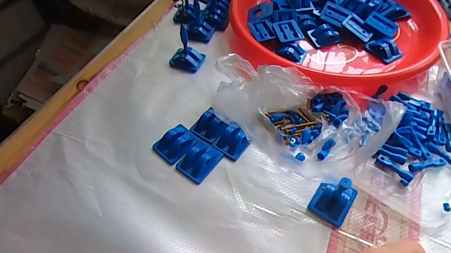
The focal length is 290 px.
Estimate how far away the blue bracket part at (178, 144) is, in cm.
32.3
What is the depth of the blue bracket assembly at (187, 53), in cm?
39.0
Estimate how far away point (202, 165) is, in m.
0.304
